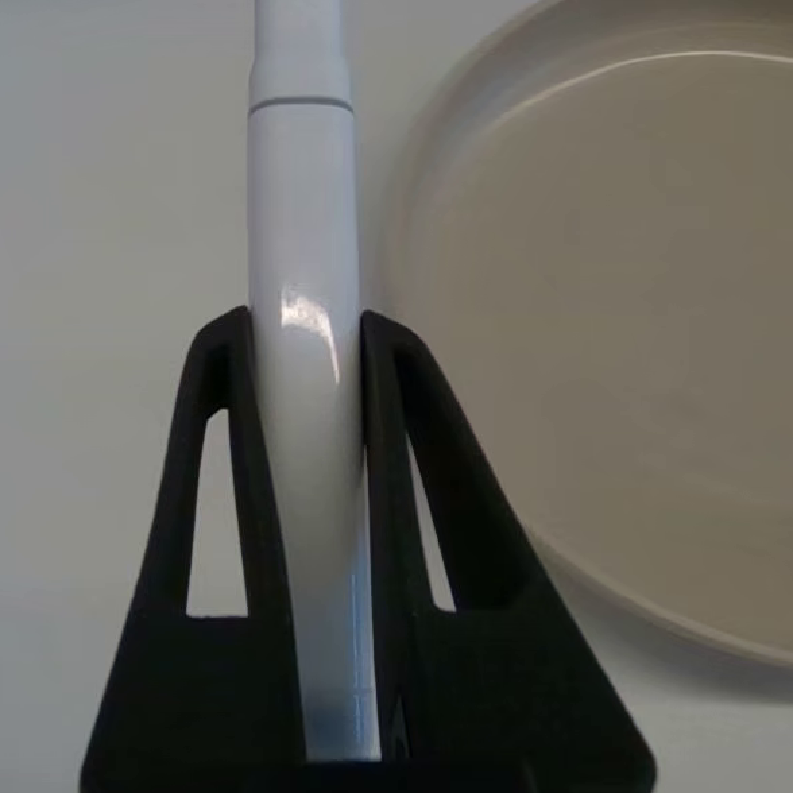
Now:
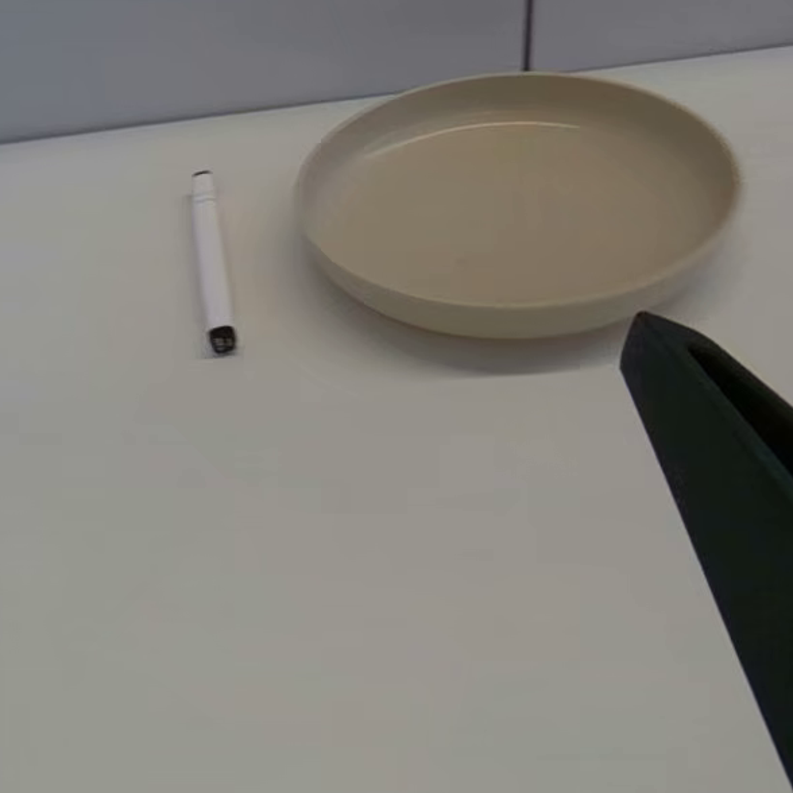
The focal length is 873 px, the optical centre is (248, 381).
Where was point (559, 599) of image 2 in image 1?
out of view
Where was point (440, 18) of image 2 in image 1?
out of view
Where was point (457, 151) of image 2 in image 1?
[672, 111]
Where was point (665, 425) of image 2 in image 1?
on the gripper
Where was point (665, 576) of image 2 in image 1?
out of view
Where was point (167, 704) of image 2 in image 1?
out of view
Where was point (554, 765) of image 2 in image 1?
out of view
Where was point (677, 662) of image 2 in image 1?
out of view
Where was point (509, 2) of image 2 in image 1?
out of view
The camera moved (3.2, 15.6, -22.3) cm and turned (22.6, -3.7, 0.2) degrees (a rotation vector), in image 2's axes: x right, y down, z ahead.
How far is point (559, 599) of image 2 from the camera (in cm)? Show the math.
Same point in image 1: out of view, so can't triangulate
Estimated depth: about 29.7 cm
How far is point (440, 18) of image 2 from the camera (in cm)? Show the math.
Same point in image 1: out of view, so can't triangulate
Estimated depth: about 55.3 cm
